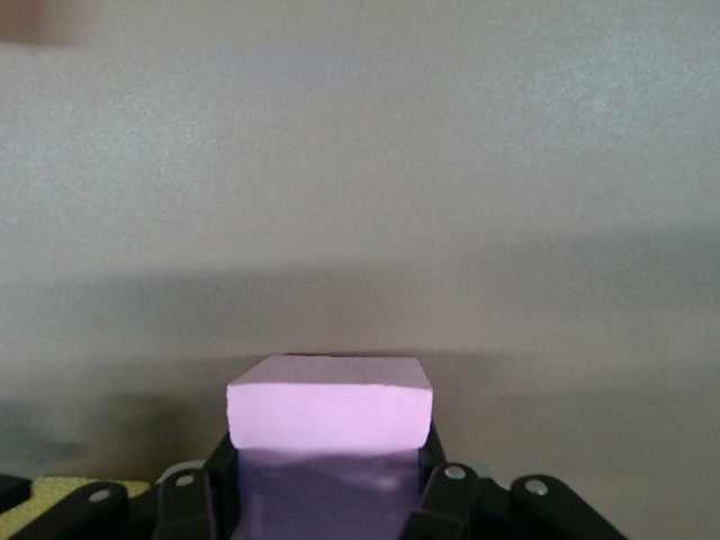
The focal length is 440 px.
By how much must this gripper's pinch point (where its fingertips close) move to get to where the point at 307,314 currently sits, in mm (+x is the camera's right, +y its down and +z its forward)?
(-13, -42, 22)

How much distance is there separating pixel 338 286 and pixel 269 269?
30mm

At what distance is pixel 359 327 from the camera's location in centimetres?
18.5

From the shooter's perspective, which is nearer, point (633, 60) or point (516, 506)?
point (516, 506)

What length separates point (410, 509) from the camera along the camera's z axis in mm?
131

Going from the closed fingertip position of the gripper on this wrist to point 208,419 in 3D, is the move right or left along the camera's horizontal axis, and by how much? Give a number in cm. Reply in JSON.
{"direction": "left", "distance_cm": 6.0}

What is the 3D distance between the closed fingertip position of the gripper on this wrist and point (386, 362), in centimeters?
3.2

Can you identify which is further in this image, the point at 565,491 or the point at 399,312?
the point at 399,312

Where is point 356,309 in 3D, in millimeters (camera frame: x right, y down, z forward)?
(-3, 16, 184)

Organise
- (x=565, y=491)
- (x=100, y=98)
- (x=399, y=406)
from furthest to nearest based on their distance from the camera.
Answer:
(x=100, y=98) > (x=399, y=406) > (x=565, y=491)

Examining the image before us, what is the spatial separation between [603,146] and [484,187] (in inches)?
1.84

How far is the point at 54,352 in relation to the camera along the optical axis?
0.202 metres

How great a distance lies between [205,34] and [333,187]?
0.079 m

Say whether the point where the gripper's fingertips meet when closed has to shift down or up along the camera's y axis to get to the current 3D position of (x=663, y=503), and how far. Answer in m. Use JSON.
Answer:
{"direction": "down", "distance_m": 0.040}

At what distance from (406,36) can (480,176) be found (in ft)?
0.196

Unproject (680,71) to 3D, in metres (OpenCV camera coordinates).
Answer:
(0.116, -0.073, 0.157)

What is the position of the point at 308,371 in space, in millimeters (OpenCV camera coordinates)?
(-18, 34, 148)

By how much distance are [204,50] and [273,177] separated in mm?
57

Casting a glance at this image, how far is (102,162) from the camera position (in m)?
0.184

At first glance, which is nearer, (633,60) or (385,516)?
(385,516)

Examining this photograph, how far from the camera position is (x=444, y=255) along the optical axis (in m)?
0.176

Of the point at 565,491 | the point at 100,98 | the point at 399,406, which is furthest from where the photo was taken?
the point at 100,98

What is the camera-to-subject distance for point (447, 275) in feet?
0.582

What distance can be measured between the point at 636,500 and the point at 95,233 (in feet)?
0.860

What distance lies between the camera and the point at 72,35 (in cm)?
17.7

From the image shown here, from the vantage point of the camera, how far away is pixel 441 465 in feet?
0.389

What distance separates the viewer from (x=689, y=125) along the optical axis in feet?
0.525
